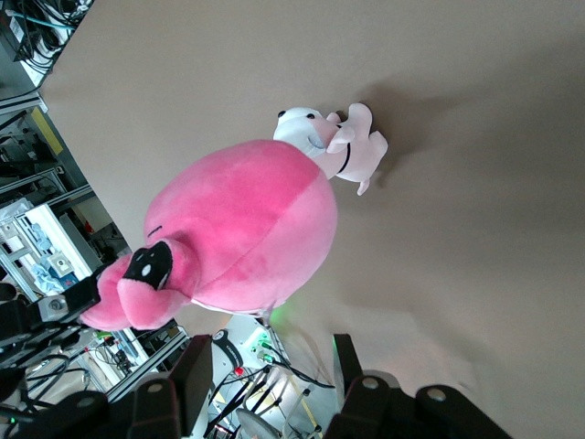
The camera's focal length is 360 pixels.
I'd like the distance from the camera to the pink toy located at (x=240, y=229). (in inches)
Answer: About 11.0 inches
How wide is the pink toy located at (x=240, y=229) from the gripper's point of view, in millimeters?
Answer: About 136 millimeters
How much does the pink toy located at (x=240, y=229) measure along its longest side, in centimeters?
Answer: About 20.0 centimeters
